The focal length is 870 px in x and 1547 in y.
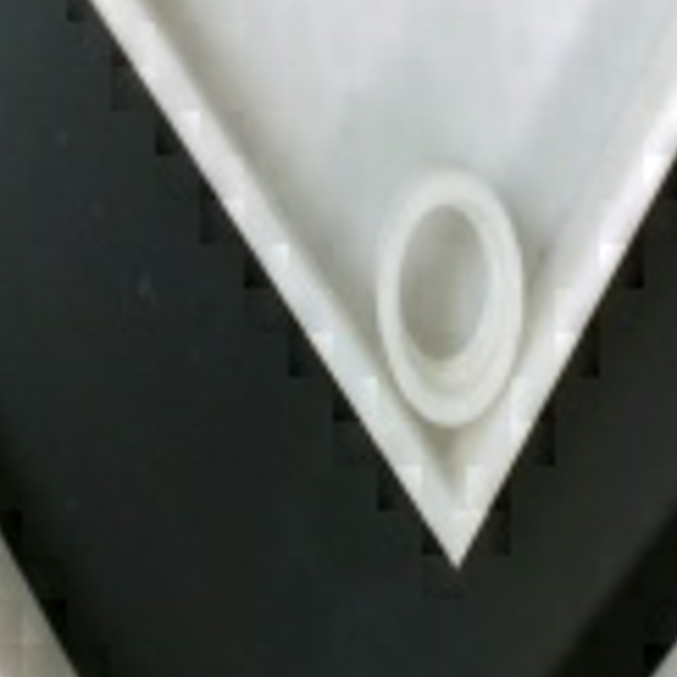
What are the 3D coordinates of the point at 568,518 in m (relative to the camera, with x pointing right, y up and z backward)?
(0.061, -0.027, -0.230)

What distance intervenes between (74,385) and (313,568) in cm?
6.5

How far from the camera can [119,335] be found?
0.22m

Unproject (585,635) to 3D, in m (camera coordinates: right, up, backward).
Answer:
(0.067, -0.045, -0.233)

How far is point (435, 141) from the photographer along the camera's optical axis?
217 millimetres

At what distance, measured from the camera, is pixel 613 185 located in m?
0.20

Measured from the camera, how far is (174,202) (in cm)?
22.0

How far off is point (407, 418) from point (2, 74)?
10.7cm

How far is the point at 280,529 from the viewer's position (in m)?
0.23

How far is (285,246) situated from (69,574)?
0.08 m

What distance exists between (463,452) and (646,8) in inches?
3.10

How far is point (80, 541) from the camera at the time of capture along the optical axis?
0.23 metres

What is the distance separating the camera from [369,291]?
21.8 centimetres

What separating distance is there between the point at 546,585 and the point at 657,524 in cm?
3.1

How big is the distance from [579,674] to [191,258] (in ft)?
0.40

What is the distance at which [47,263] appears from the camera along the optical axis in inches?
8.67

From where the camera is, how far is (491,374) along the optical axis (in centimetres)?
19.5

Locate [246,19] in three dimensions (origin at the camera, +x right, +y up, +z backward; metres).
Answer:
(-0.022, 0.043, -0.214)
